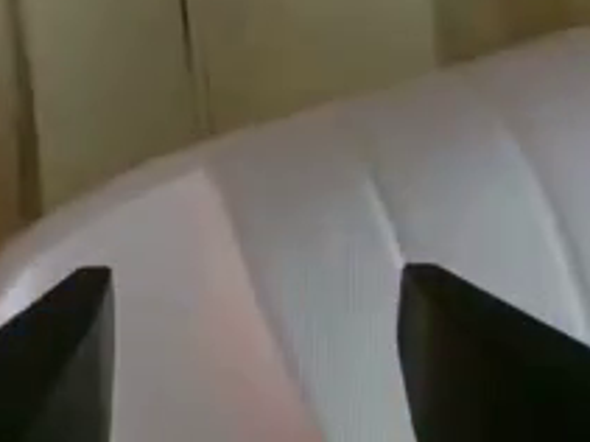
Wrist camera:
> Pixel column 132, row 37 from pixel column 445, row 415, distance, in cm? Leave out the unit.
11.0
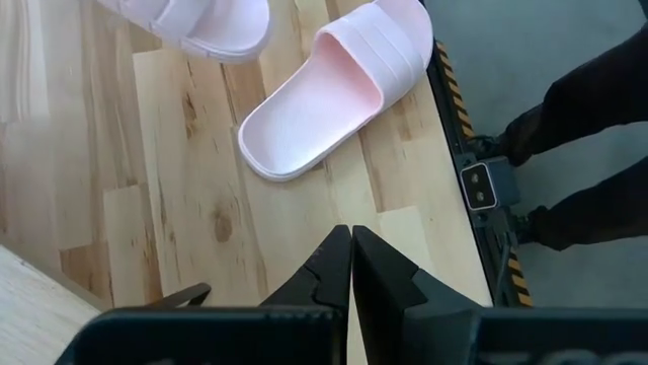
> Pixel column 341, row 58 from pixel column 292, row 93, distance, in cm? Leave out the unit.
6.5
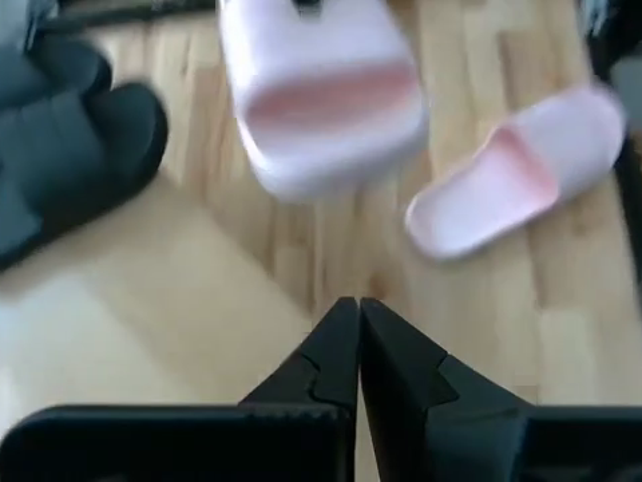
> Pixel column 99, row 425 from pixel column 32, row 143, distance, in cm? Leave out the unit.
36.1
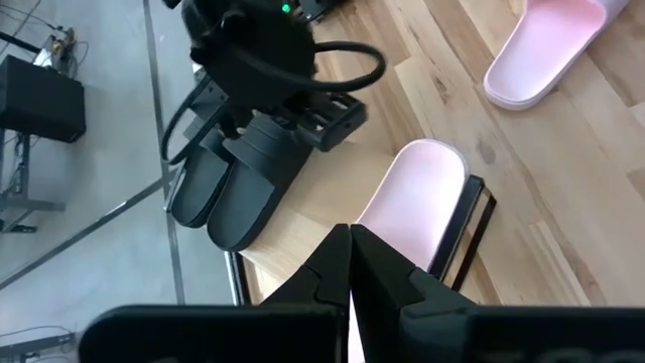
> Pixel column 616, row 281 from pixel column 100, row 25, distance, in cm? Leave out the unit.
444.3
